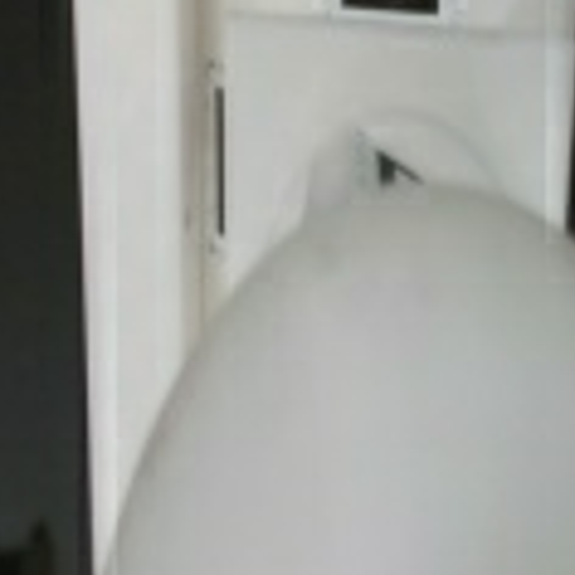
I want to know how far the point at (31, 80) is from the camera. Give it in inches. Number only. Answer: 7.6
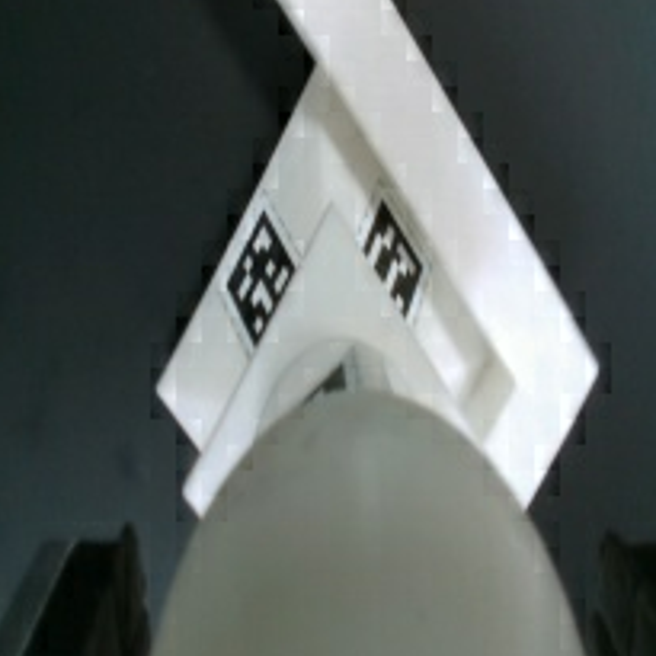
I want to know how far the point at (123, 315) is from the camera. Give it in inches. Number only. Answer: 7.3
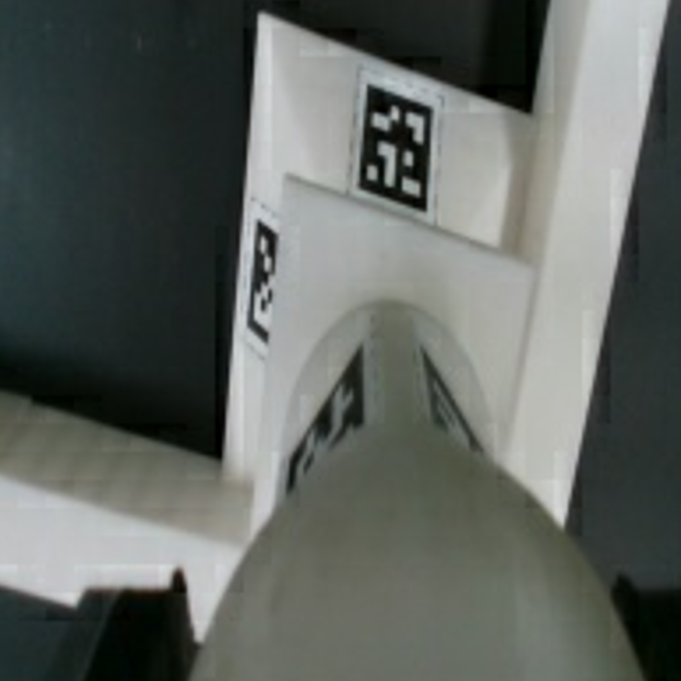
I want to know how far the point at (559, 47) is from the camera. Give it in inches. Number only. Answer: 6.2
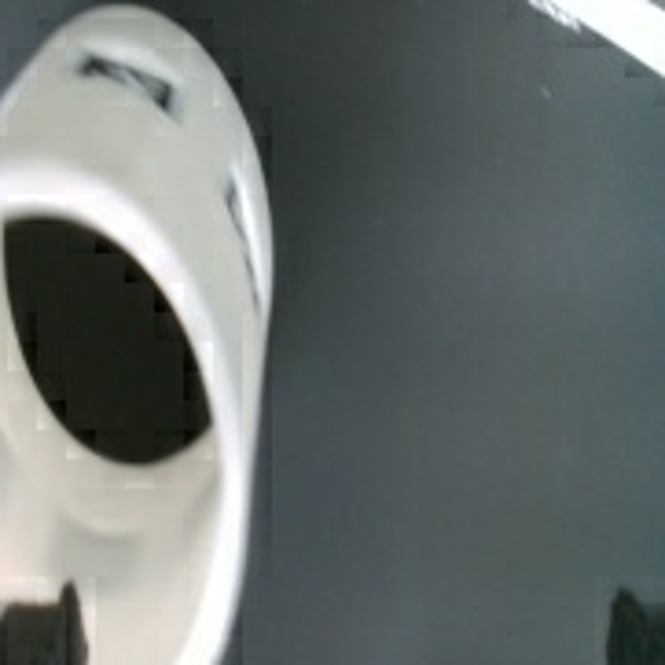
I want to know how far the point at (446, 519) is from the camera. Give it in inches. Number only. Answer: 8.8
